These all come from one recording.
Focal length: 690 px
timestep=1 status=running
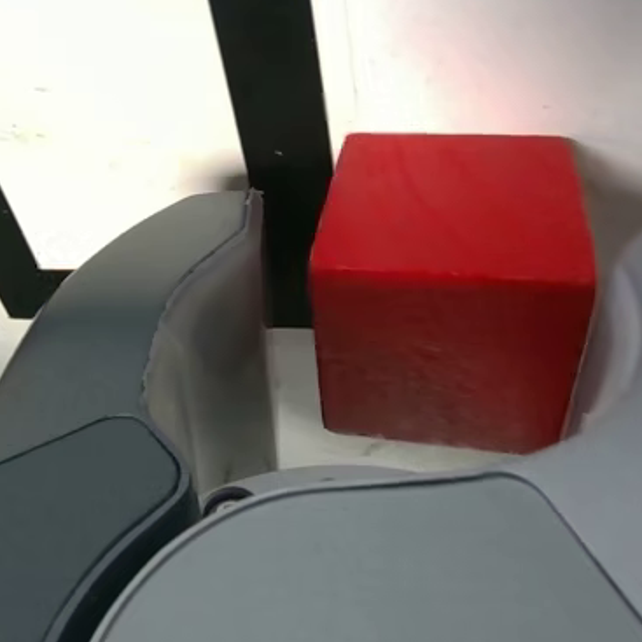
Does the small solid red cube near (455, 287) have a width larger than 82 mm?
no
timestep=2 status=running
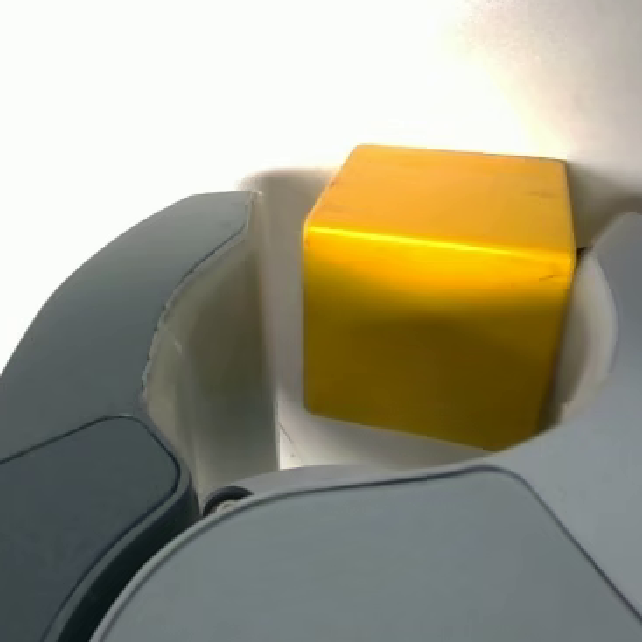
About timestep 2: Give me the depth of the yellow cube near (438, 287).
about 101 mm
